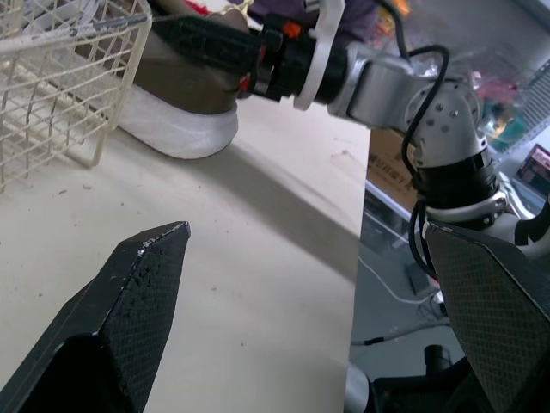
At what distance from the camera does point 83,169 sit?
0.632 feet

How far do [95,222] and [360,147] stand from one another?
38.1cm

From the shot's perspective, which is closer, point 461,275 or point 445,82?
point 461,275

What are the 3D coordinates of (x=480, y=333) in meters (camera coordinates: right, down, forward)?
(0.045, 0.028, 0.073)

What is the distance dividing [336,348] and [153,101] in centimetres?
19.7

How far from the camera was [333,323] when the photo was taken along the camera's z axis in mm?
228

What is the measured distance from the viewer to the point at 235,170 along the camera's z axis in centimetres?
27.6

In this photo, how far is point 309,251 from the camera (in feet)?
0.866

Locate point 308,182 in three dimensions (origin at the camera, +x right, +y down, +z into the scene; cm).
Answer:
(3.1, -2.3, 33.2)

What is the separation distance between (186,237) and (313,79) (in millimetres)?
170

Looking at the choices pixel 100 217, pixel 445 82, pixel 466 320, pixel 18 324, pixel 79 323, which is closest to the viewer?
pixel 79 323

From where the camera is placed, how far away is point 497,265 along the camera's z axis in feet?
0.229

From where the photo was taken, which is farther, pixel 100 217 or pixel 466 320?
pixel 100 217

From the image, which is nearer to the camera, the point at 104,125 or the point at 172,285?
the point at 172,285

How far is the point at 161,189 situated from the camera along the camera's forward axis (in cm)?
21.7

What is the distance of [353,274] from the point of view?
0.914ft

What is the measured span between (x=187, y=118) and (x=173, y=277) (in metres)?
0.168

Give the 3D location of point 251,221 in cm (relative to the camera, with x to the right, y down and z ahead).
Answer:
(-1.9, 1.1, 24.8)

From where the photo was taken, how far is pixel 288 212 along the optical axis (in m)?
0.281

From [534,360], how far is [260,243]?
187mm

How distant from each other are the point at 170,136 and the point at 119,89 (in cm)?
6.0

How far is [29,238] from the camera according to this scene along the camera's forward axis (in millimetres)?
154

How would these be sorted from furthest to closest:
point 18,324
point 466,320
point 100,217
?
point 100,217, point 18,324, point 466,320
